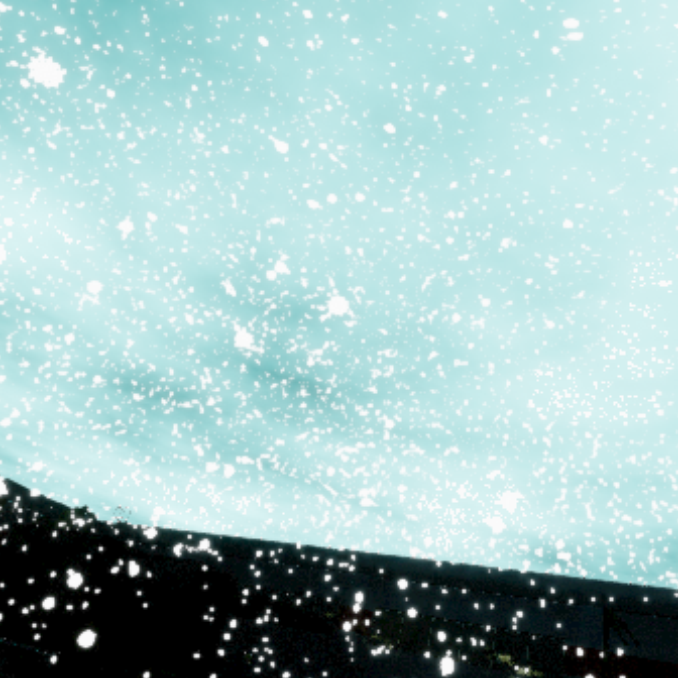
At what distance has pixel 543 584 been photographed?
28.5 metres

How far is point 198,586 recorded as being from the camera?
3111 centimetres

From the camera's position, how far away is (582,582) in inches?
1089

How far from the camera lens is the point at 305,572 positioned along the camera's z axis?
3577 cm

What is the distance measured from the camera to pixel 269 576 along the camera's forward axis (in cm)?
3692

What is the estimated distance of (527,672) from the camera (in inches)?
1086

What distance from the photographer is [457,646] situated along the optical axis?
29.7 meters

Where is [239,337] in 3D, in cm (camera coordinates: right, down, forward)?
(-93, -7, 643)

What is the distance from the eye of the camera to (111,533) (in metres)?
45.3

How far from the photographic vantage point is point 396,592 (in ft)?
106
